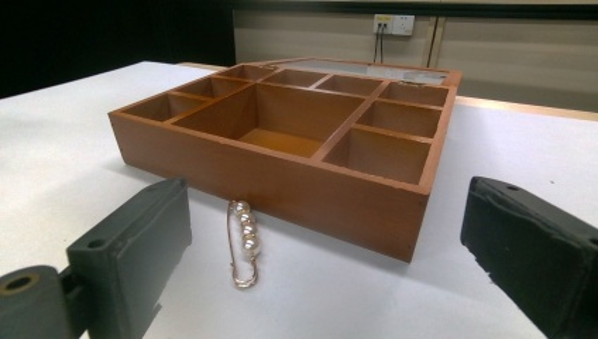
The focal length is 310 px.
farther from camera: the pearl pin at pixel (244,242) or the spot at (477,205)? The pearl pin at pixel (244,242)
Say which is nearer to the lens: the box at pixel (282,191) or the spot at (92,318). The spot at (92,318)
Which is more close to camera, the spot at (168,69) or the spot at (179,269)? The spot at (179,269)
